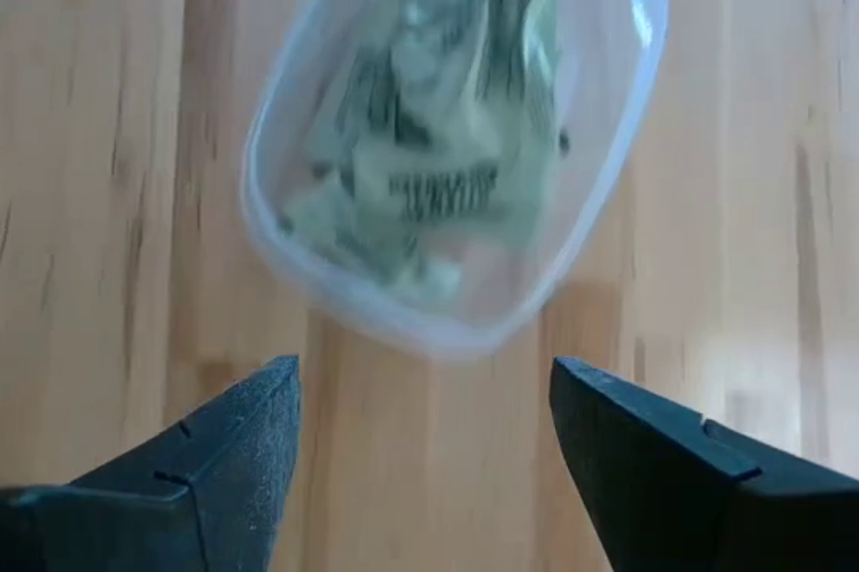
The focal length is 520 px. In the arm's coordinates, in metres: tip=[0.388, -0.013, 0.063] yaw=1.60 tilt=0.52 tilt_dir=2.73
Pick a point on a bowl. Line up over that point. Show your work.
Bowl: at (503, 297)
Going straight down, the gripper lands at: (365, 362)
Gap right in the image: about 0.053 m
Gap up in the image: about 0.023 m
Image right, in the arm's axes = (cos(yaw), sin(yaw)) = (cos(1.60), sin(1.60)) = (-0.029, 1.000)
Image up, in the arm's axes = (-sin(yaw), cos(yaw)) = (-1.000, -0.029)
Move = gap right * image right + gap up * image up = 0.053 * (-0.029, 1.000) + 0.023 * (-1.000, -0.029) = (-0.025, 0.052) m
Target = tip + move = (0.388, -0.013) + (-0.025, 0.052) = (0.363, 0.039) m
Distance to move = sqrt((-0.025)^2 + 0.052^2) = 0.058 m
Lined up before moving (within 0.02 m)? 0.058 >= 0.02, so no
